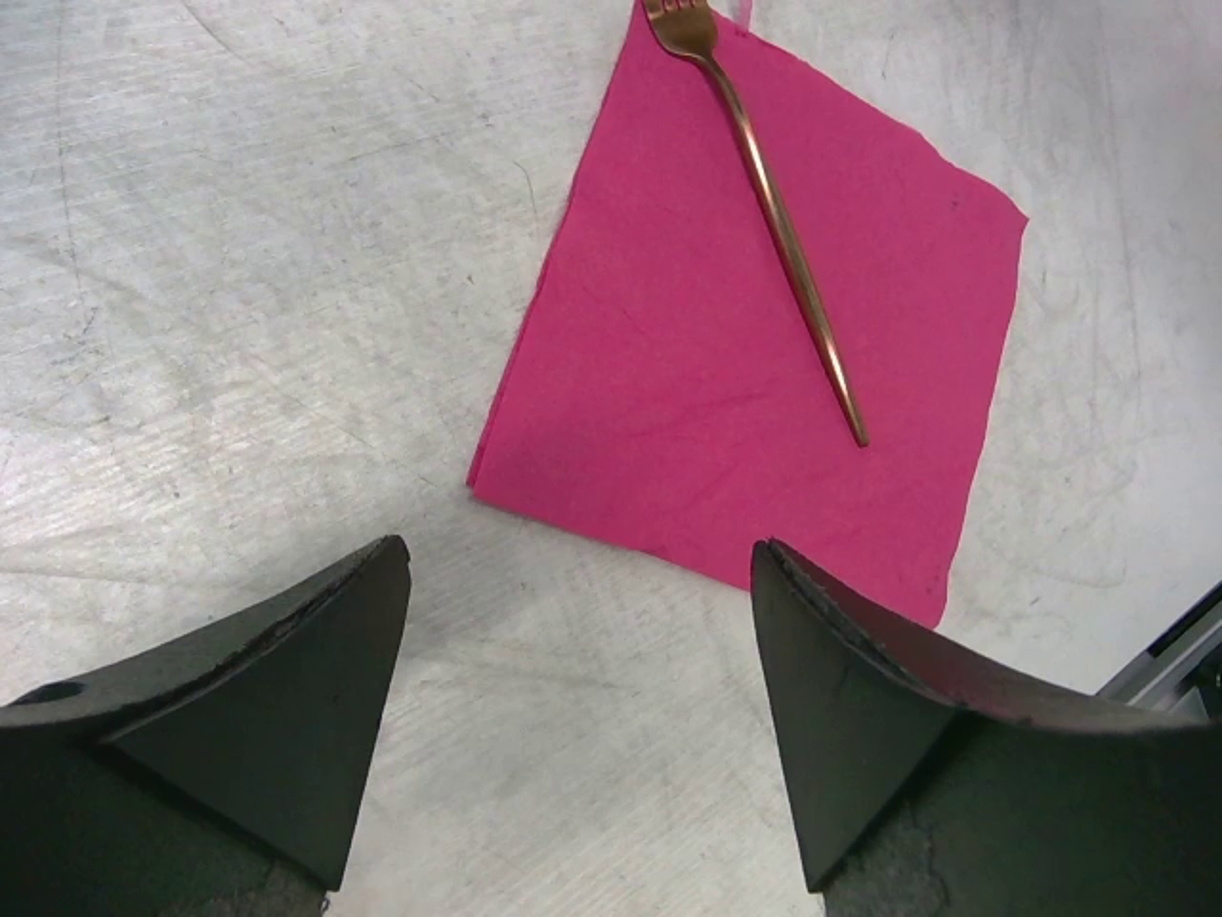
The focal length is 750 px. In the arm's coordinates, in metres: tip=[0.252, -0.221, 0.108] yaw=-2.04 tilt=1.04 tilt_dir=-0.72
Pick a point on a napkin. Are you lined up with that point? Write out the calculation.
Napkin: at (669, 425)
Spot straight below the gripper: (477, 548)
Error right in the picture ≈ 0.065 m
Error up in the picture ≈ 0.043 m
Picture right, in the arm's axes = (cos(yaw), sin(yaw)) = (cos(-2.04), sin(-2.04)) = (-0.452, -0.892)
Picture up, in the arm's axes = (-sin(yaw), cos(yaw)) = (0.892, -0.452)
Move = error right × picture right + error up × picture up = 0.065 × (-0.452, -0.892) + 0.043 × (0.892, -0.452) = (0.009, -0.077) m
Goal = tip + move = (0.252, -0.221) + (0.009, -0.077) = (0.261, -0.298) m
Distance to move = √(0.009² + (-0.077)²) = 0.078 m
Lined up (within 0.02 m)? 0.078 ≥ 0.02, so no
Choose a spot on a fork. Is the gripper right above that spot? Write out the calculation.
Fork: at (684, 29)
Spot straight below the gripper: (477, 548)
Error right in the picture ≈ 0.067 m
Error up in the picture ≈ 0.186 m
Picture right, in the arm's axes = (cos(yaw), sin(yaw)) = (cos(-2.04), sin(-2.04)) = (-0.452, -0.892)
Picture up, in the arm's axes = (-sin(yaw), cos(yaw)) = (0.892, -0.452)
Move = error right × picture right + error up × picture up = 0.067 × (-0.452, -0.892) + 0.186 × (0.892, -0.452) = (0.136, -0.144) m
Goal = tip + move = (0.252, -0.221) + (0.136, -0.144) = (0.388, -0.365) m
Distance to move = √(0.136² + (-0.144)²) = 0.198 m
Lined up (within 0.02 m)? 0.198 ≥ 0.02, so no
